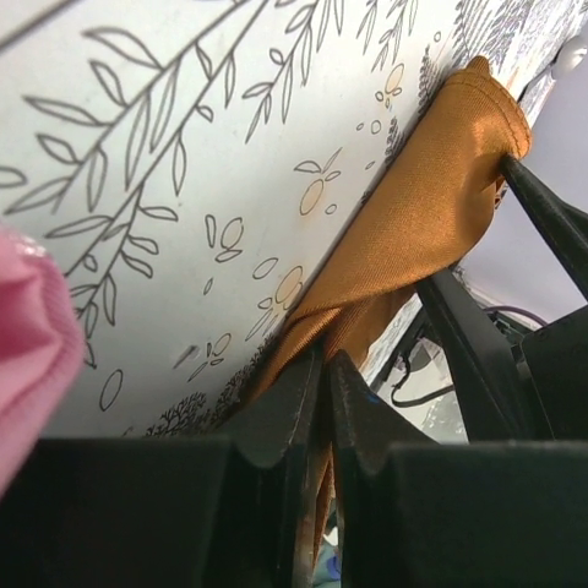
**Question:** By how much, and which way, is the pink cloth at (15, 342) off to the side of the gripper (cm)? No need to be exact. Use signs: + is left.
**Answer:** +3

